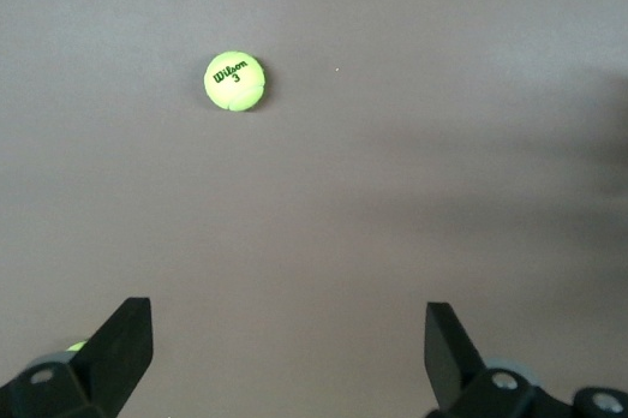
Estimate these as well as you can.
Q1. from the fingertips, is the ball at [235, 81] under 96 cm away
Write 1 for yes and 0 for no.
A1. 1

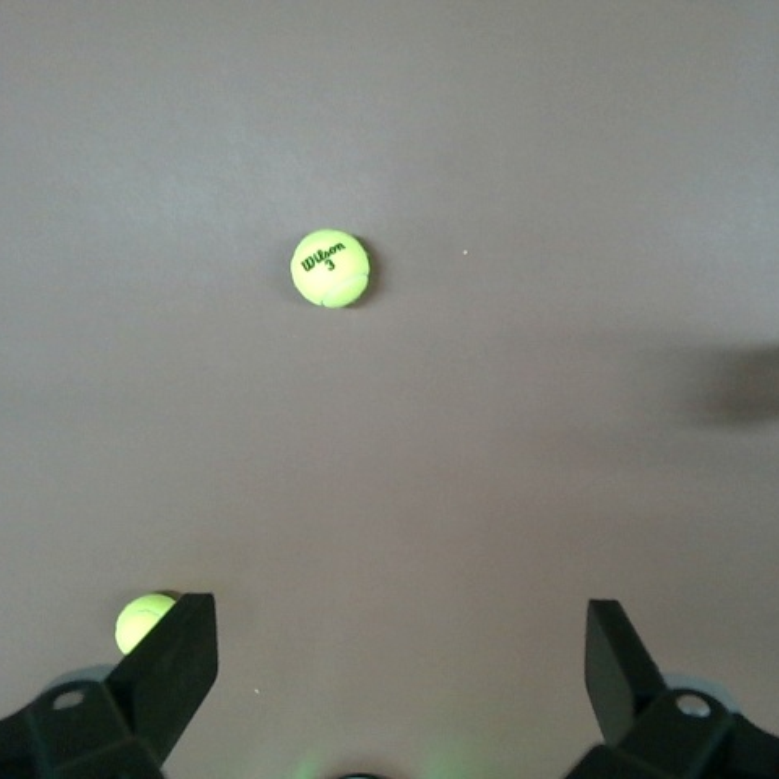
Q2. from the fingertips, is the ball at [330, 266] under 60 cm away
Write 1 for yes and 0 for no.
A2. 1

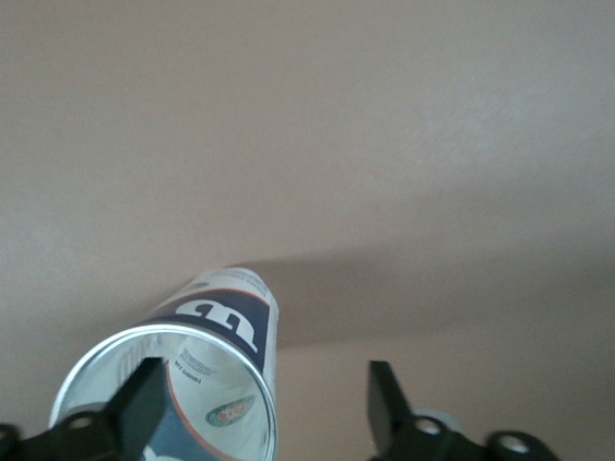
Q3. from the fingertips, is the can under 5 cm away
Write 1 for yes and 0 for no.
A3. 1

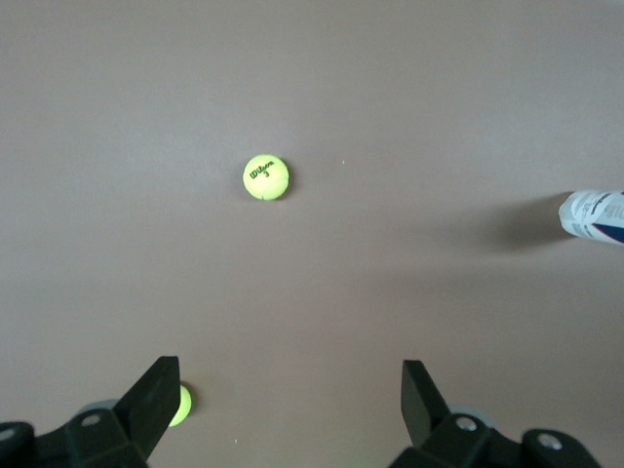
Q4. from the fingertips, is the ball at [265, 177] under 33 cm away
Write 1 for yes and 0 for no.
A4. 0

